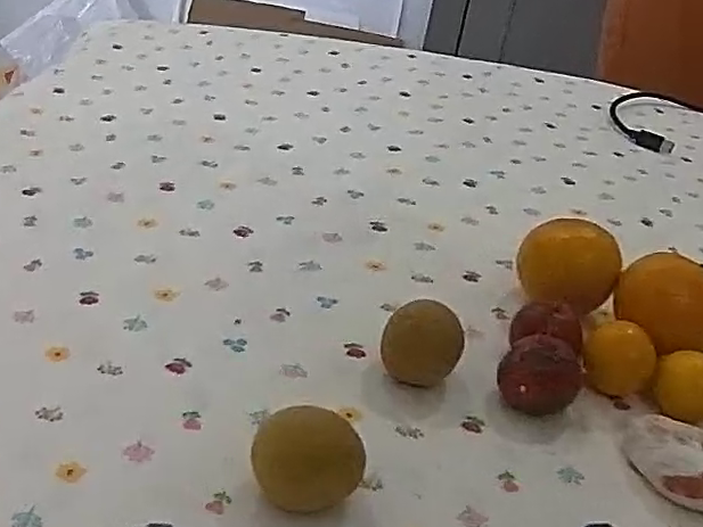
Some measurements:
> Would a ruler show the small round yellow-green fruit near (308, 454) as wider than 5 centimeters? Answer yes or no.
No
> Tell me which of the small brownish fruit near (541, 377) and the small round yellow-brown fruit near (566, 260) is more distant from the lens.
The small round yellow-brown fruit
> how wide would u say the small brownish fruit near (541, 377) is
2.7 centimeters
